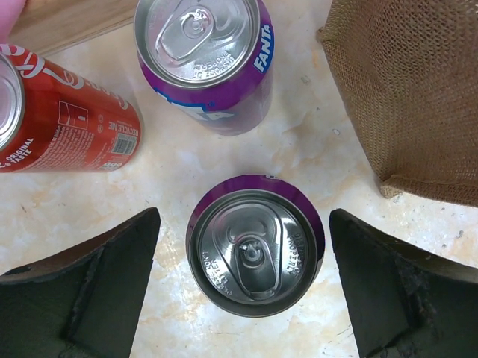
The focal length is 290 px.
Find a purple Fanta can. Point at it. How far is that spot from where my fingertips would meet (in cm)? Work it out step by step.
Where the fingertips would meet: at (244, 217), depth ≈ 14.9 cm
Purple Fanta can: at (206, 50), depth ≈ 12.2 cm
Ahead = object depth − fingertip depth = 12.2 − 14.9 = -2.7 cm
Right of the fingertips ≈ -1.6 cm
Down from the fingertips ≈ -7.3 cm
Straight-line distance = √(ahead² + right² + down²) = √((-2.7)² + (-1.6)² + (-7.3)²) = 7.9 cm
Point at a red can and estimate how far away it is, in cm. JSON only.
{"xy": [63, 123], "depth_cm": 14.7}
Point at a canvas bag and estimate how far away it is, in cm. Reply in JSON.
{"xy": [402, 56], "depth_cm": 13.7}
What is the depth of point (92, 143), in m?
0.17
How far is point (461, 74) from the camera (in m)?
0.11
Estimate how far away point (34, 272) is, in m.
0.07
